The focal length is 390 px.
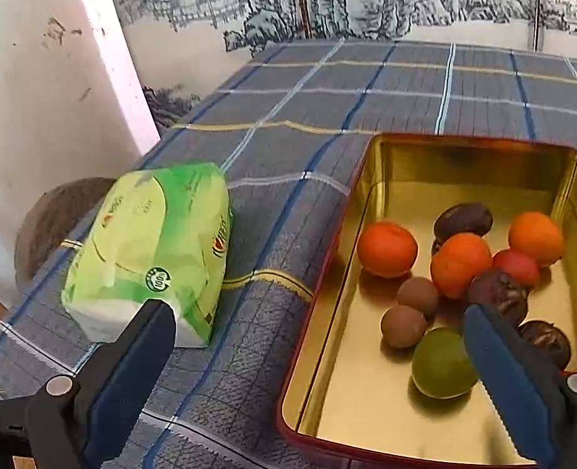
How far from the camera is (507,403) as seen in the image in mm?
77

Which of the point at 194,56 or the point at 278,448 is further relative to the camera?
the point at 194,56

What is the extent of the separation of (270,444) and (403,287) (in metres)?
0.12

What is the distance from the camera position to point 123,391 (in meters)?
0.08

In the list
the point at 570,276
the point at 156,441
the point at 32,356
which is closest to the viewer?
the point at 156,441

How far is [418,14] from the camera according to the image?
25.92 inches

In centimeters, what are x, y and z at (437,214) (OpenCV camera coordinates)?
(11.5, -1.4, 28.5)

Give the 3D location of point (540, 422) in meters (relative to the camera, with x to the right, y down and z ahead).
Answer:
(0.051, 0.041, 0.061)

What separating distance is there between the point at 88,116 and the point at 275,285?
3.027 feet

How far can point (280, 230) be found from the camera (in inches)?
10.90

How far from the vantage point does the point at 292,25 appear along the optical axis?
0.75 meters

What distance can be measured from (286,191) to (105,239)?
0.15 metres

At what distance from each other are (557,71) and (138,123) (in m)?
1.06

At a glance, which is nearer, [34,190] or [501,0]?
[501,0]

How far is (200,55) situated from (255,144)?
58.8 centimetres

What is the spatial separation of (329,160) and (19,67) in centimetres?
81.1

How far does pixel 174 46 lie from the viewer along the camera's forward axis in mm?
855

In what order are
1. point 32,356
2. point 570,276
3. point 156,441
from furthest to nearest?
point 32,356
point 570,276
point 156,441

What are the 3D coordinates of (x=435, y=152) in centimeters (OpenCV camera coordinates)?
(11.6, -6.4, 28.6)

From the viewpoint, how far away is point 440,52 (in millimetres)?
551

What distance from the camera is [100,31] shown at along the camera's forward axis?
0.86 meters

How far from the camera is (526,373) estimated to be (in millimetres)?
72

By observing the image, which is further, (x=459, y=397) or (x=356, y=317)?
(x=356, y=317)
